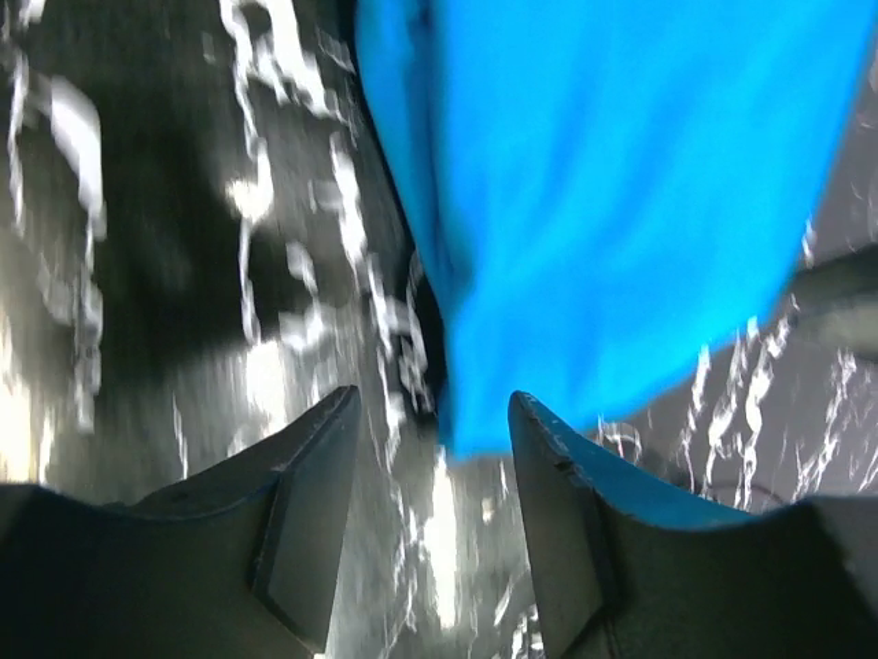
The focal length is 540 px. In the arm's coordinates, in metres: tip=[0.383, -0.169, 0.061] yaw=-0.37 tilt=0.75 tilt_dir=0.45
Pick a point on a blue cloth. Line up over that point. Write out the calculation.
Blue cloth: at (611, 165)
Where the gripper would land: (361, 350)
Offset right in the picture ≈ 0.084 m
Offset up in the picture ≈ 0.063 m
Picture right, in the arm's axes = (cos(yaw), sin(yaw)) = (cos(-0.37), sin(-0.37)) = (0.932, -0.362)
Picture up, in the arm's axes = (-sin(yaw), cos(yaw)) = (0.362, 0.932)
Move = offset right × picture right + offset up × picture up = 0.084 × (0.932, -0.362) + 0.063 × (0.362, 0.932) = (0.101, 0.028) m
Target = tip + move = (0.383, -0.169) + (0.101, 0.028) = (0.484, -0.141) m
Length of the move = √(0.101² + 0.028²) = 0.105 m
Lined up before the move (within 0.02 m)? 0.105 ≥ 0.02, so no
